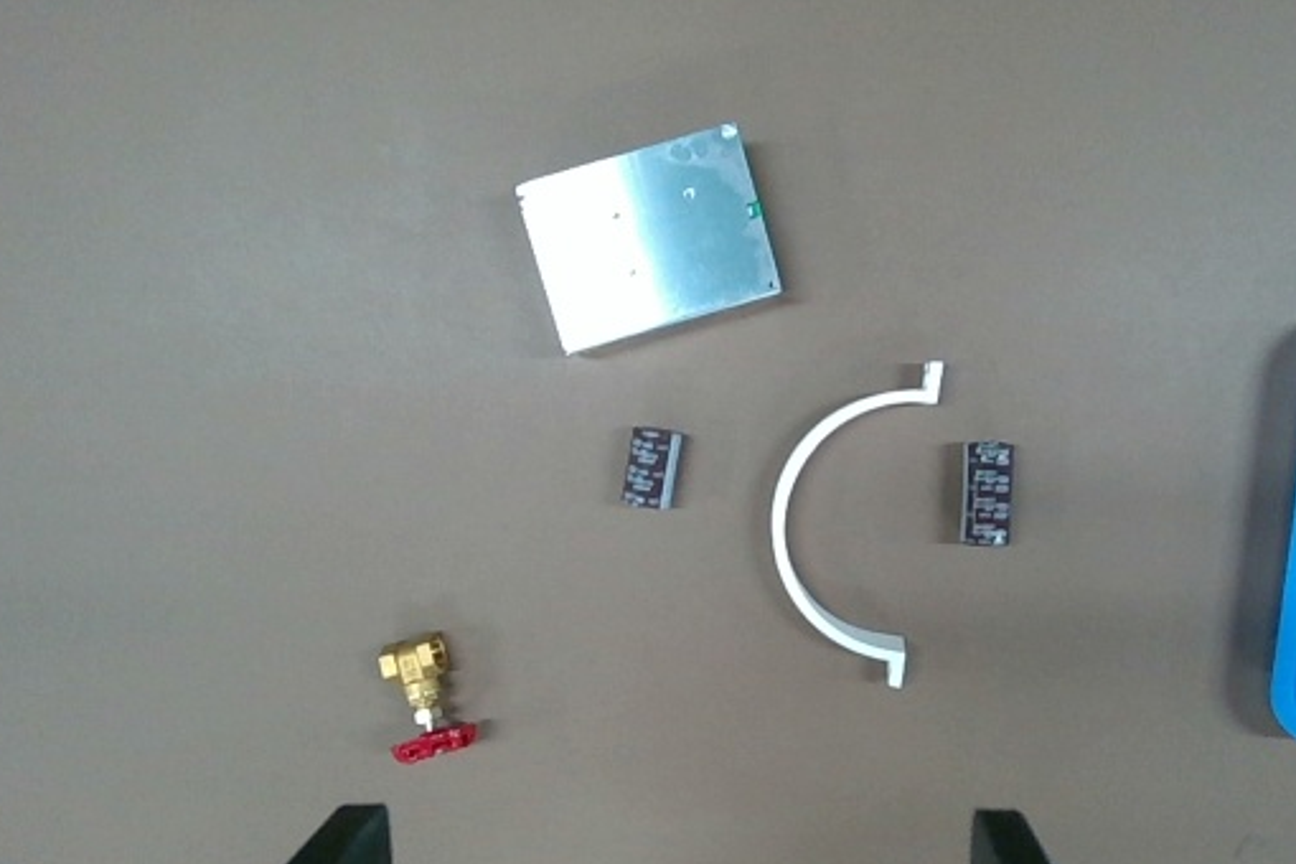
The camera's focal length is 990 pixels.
1. Check this for me: is the silver metal plate near column 646, row 237 narrower than 10 in? True or false?
True
2. Express, in the camera's frame, the shift needed to bring the silver metal plate near column 646, row 237 to the location of the brass fitting near column 415, row 664: left/right, up/down, forward/back. (Unit: inches)
Left by 5.8 in; down by 9.9 in; forward by 1.8 in
